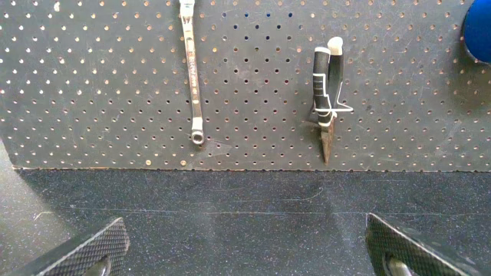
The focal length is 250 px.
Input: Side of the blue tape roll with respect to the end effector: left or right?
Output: Right.
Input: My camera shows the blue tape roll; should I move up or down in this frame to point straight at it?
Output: Up.
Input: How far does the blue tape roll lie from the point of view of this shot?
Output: ~28.5 centimeters.
